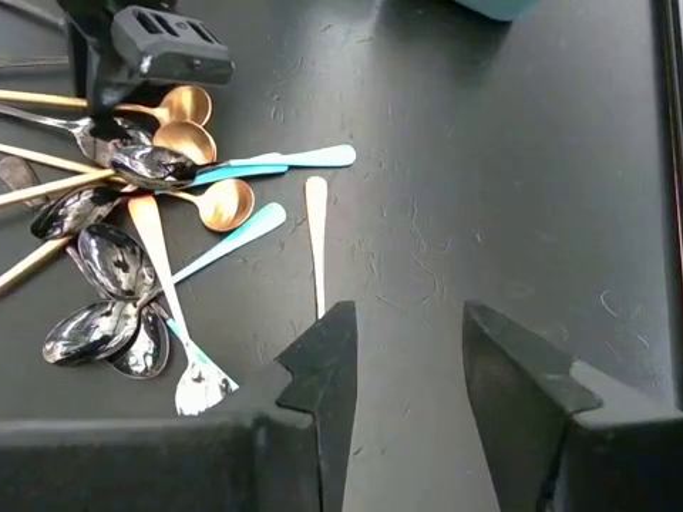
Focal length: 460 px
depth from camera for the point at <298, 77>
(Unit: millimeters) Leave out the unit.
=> 374
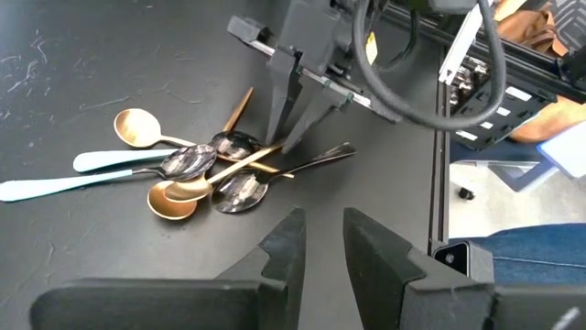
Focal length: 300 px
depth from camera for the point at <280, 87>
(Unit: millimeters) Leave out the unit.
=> 279
